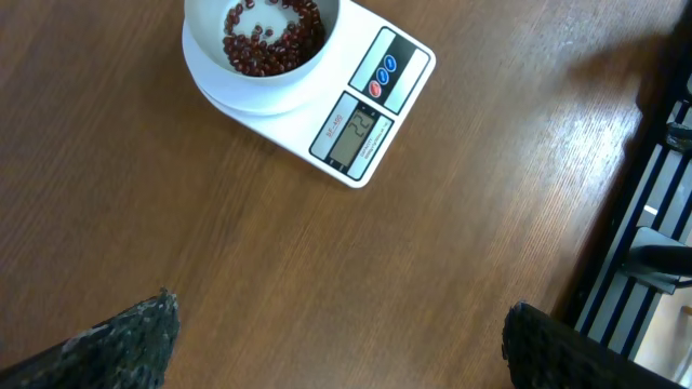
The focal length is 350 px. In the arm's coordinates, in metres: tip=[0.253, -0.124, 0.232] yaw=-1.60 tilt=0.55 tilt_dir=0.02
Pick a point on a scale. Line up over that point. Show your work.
Scale: pixel (332, 115)
Going straight down, the gripper lands at: (352, 253)
Gap right in the image: about -0.020 m
Gap up in the image: about 0.128 m
Image right, in the arm's axes = (cos(yaw), sin(yaw)) = (cos(-1.60), sin(-1.60)) = (-0.029, -1.000)
Image up, in the arm's axes = (-sin(yaw), cos(yaw)) = (1.000, -0.029)
Move = gap right * image right + gap up * image up = -0.020 * (-0.029, -1.000) + 0.128 * (1.000, -0.029) = (0.129, 0.016) m
New position = tip + move = (0.253, -0.124) + (0.129, 0.016) = (0.382, -0.108) m
Distance to move = sqrt(0.129^2 + 0.016^2) = 0.130 m
Lined up before the move (within 0.02 m)? 0.130 >= 0.02, so no
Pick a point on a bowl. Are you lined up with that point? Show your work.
Bowl: pixel (208, 37)
Going straight down, the gripper lands at: (352, 253)
Gap right in the image: about -0.122 m
Gap up in the image: about 0.183 m
Image right, in the arm's axes = (cos(yaw), sin(yaw)) = (cos(-1.60), sin(-1.60)) = (-0.029, -1.000)
Image up, in the arm's axes = (-sin(yaw), cos(yaw)) = (1.000, -0.029)
Move = gap right * image right + gap up * image up = -0.122 * (-0.029, -1.000) + 0.183 * (1.000, -0.029) = (0.187, 0.117) m
New position = tip + move = (0.253, -0.124) + (0.187, 0.117) = (0.440, -0.007) m
Distance to move = sqrt(0.187^2 + 0.117^2) = 0.221 m
Lined up (within 0.02 m)? 0.221 >= 0.02, so no
